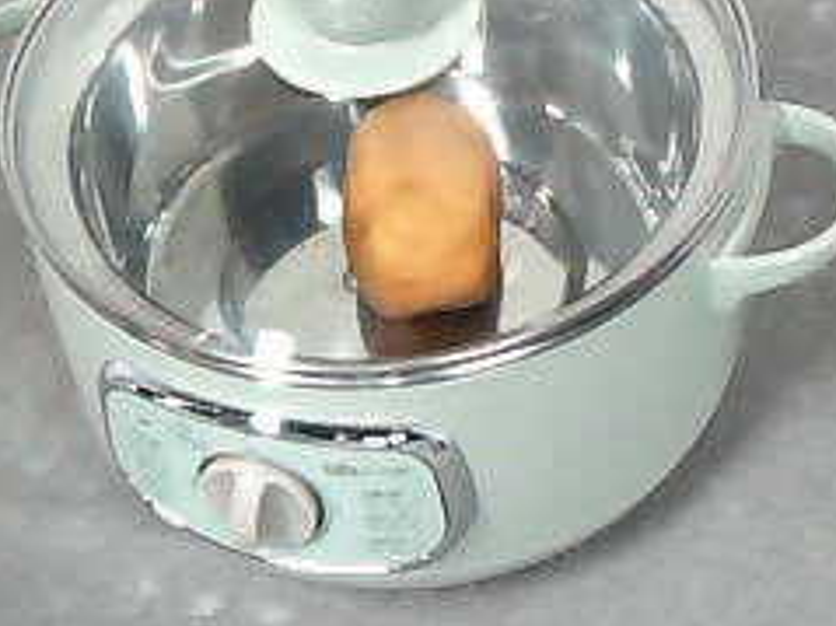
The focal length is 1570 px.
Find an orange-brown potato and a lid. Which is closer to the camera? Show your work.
Orange-brown potato: pixel (421, 190), depth ≈ 51.7 cm
Lid: pixel (197, 75), depth ≈ 57.1 cm
Compare the depths: 51.7 < 57.1
Closer: orange-brown potato
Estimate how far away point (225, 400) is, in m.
0.457
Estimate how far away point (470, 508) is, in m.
0.483
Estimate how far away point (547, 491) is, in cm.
49.0
